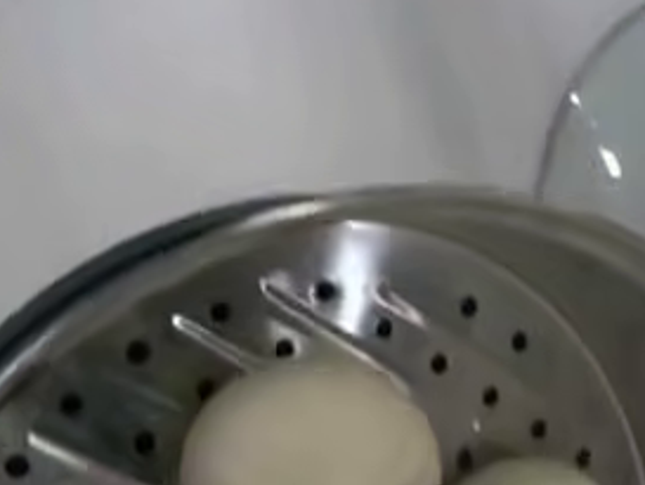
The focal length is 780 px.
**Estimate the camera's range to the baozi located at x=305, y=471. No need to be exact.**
~0.21 m.

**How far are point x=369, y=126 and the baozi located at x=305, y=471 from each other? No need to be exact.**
~0.25 m.

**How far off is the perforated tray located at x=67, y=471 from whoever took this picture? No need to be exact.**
~0.22 m.

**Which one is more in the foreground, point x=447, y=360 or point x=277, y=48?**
Point x=447, y=360.

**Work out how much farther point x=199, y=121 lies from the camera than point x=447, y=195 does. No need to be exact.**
~0.20 m.

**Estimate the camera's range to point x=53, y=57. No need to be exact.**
~0.36 m.

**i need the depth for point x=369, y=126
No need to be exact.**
~0.42 m.

